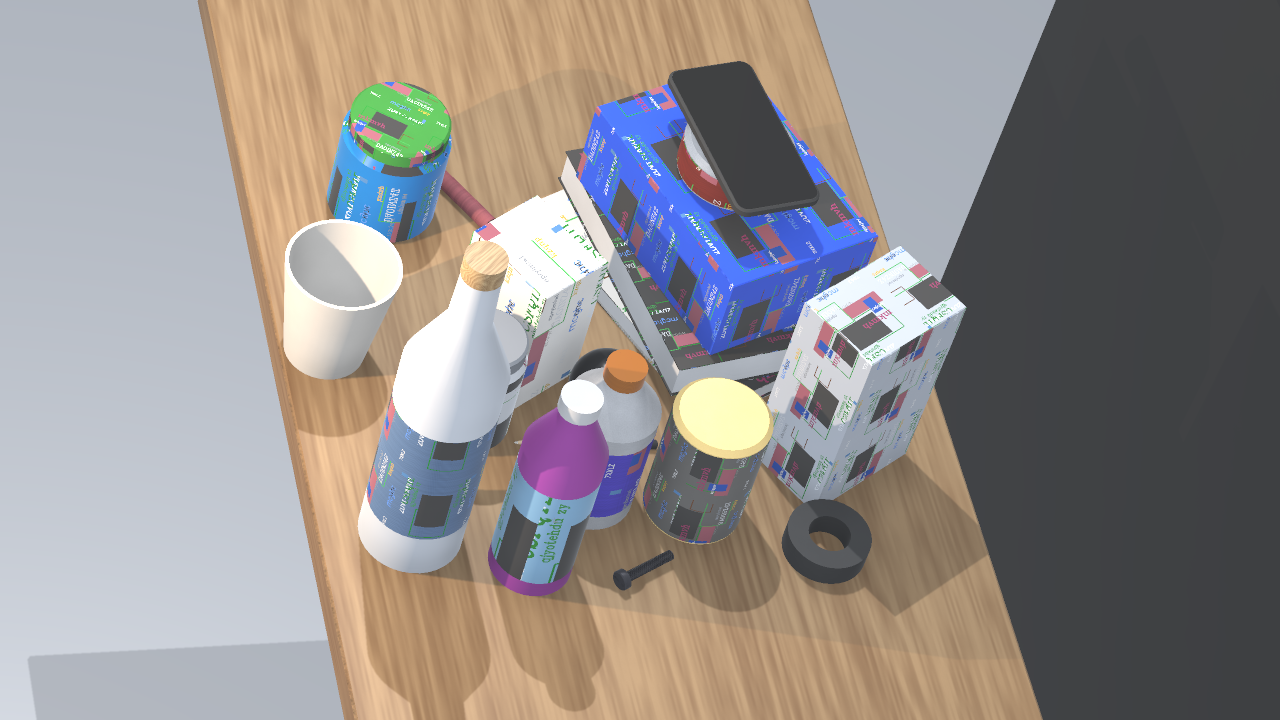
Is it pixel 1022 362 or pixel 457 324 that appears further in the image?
pixel 1022 362

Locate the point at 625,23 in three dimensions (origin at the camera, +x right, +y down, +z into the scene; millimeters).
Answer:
(-12, -272, 3348)

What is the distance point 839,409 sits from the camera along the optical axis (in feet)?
9.785

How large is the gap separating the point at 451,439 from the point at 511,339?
0.160m

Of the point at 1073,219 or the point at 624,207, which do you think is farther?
the point at 1073,219

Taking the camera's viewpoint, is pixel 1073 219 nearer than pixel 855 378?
No

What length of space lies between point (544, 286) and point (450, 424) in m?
0.192

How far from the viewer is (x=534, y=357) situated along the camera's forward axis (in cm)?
302.4

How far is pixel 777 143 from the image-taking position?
3.056 metres

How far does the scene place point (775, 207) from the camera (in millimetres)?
3016

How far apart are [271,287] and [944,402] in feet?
3.021

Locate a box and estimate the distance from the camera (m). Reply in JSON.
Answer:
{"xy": [859, 375], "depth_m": 2.948}

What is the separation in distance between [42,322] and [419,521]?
1.283m

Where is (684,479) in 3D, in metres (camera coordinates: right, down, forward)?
(0.032, 0.086, 2.965)

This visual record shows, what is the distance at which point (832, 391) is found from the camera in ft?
9.774

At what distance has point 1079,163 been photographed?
3.503 metres

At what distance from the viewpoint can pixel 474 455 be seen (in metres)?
2.858

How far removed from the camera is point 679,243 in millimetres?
3061
